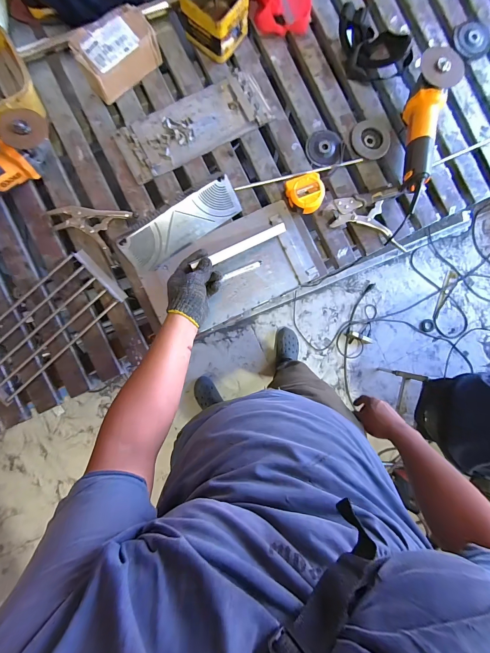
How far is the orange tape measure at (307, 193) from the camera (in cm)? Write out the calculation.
Edge pixels: (306, 172), (306, 214)
True size ≈ 9.7 cm
Size in pixels = 214 − 172 = 42 px
Focal length ≈ 280 px
Depth = focal length × true size ÷ size in pixels = 280 × 9.7 ÷ 42 = 64.7 cm
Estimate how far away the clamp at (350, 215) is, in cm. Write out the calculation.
Edge pixels: (325, 208), (407, 251)
True size ≈ 21.7 cm
Size in pixels = √((407 − 325)² + (251 − 208)²) = 93 px
Depth = focal length × true size ÷ size in pixels = 280 × 21.7 ÷ 93 = 65.3 cm
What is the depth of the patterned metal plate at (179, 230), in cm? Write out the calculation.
Edge pixels: (127, 259), (233, 188)
True size ≈ 28.5 cm
Size in pixels = √((233 − 127)² + (259 − 188)²) = 128 px
Depth = focal length × true size ÷ size in pixels = 280 × 28.5 ÷ 128 = 62.3 cm
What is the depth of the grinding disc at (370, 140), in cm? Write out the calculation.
Edge pixels: (349, 140), (390, 140)
True size ≈ 9.9 cm
Size in pixels = 390 − 349 = 41 px
Depth = focal length × true size ÷ size in pixels = 280 × 9.9 ÷ 41 = 67.6 cm
